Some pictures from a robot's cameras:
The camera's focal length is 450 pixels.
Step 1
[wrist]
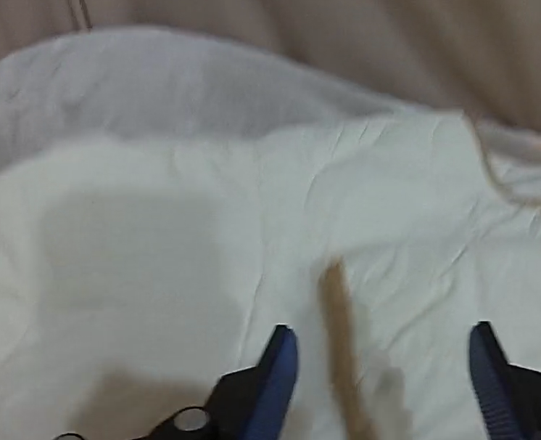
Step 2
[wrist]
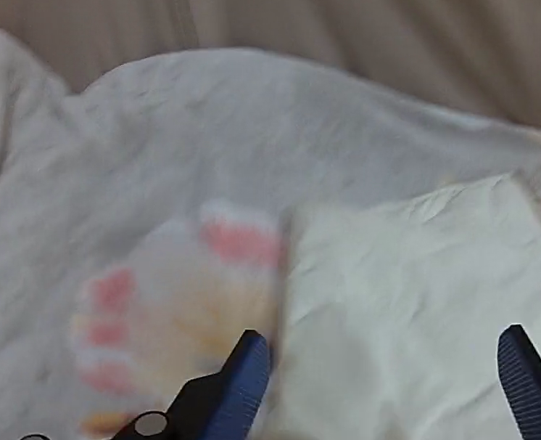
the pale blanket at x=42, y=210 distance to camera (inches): 14.3
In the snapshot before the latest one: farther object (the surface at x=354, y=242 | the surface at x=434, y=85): surface at x=434, y=85
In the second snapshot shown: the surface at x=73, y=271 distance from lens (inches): 12.8
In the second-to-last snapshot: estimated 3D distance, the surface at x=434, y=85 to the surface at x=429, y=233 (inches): 5.2
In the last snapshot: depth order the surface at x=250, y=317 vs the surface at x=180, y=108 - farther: surface at x=180, y=108
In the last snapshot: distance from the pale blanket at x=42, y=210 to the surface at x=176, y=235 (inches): 5.3
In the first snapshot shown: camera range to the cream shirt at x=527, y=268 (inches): 9.4
